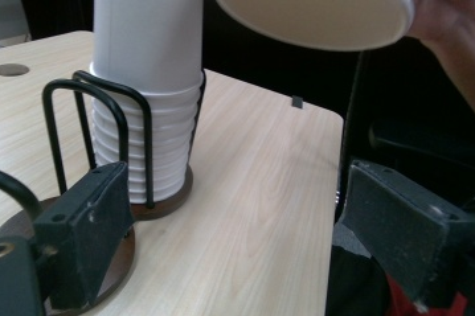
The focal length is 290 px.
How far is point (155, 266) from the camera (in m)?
0.235
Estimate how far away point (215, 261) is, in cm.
25.0
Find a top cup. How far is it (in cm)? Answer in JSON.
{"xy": [147, 29], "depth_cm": 18.2}
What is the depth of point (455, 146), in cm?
38.0
